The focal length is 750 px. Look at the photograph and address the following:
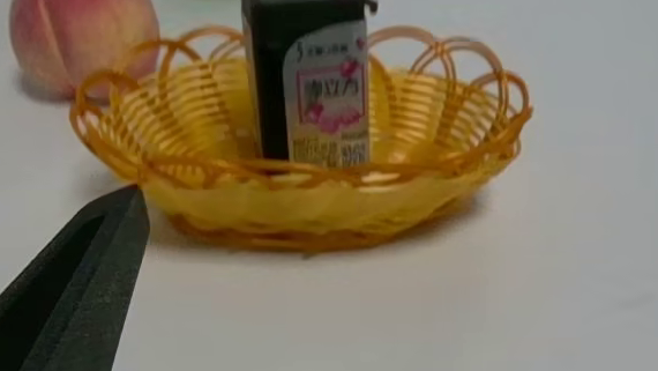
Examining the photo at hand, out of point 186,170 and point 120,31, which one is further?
point 120,31

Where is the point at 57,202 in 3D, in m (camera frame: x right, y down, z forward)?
(-0.121, 0.008, 0.341)

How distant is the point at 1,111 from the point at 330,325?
23.5 cm

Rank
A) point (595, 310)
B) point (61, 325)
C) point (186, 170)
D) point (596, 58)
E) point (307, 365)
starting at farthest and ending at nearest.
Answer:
point (596, 58) → point (186, 170) → point (595, 310) → point (307, 365) → point (61, 325)

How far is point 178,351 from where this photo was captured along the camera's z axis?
266 mm

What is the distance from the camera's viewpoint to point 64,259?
0.10m

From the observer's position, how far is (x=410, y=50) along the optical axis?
47.2 centimetres

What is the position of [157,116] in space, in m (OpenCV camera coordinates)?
(-0.076, -0.030, 0.342)

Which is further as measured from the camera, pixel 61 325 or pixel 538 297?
pixel 538 297

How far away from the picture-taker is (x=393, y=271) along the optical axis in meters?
0.30

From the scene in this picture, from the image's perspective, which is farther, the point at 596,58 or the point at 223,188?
the point at 596,58

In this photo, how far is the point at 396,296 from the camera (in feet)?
0.95

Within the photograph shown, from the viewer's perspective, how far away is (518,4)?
53.6cm

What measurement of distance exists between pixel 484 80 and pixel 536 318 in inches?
4.36

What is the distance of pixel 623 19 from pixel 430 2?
134 millimetres

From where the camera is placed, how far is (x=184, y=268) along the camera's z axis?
11.91 inches

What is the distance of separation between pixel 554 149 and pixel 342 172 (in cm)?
15.4

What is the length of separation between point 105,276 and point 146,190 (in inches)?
7.63

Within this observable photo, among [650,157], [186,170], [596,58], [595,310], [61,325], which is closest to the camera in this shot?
[61,325]

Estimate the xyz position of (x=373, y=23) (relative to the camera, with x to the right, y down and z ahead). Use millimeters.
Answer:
(30, -107, 508)

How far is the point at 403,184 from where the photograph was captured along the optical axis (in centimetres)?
27.6

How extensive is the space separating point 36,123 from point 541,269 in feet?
0.87

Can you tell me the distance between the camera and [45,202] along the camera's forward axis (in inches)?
13.41
